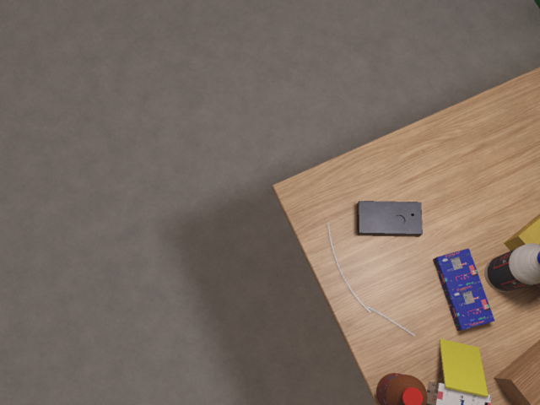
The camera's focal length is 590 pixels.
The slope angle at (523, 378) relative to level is 0°.
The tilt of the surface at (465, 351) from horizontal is 44°.
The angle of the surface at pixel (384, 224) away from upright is 90°.
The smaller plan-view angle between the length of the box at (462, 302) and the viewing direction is 14°.
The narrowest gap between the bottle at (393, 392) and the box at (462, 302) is 12.3 centimetres.
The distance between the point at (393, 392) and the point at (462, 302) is 21.8 centimetres.
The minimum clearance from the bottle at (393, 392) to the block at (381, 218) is 24.3 centimetres.
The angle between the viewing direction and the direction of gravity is 14°.
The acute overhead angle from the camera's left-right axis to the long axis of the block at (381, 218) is 1°.
